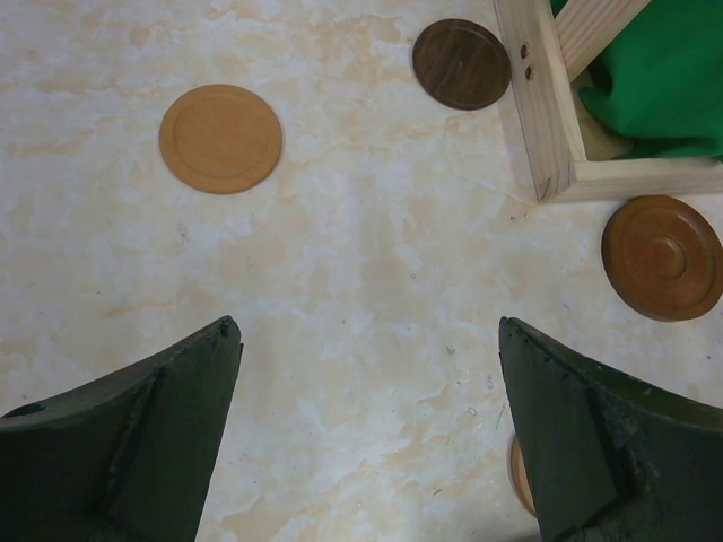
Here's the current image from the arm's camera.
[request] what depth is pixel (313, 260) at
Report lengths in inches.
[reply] 12.9 inches.
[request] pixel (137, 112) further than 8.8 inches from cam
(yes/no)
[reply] Yes.
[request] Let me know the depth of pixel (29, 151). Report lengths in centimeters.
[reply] 31.2 centimeters.
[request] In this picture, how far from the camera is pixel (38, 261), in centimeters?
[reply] 29.7 centimeters.
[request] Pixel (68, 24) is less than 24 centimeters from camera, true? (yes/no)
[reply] No.
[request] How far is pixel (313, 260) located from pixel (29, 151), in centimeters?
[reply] 21.7 centimeters.
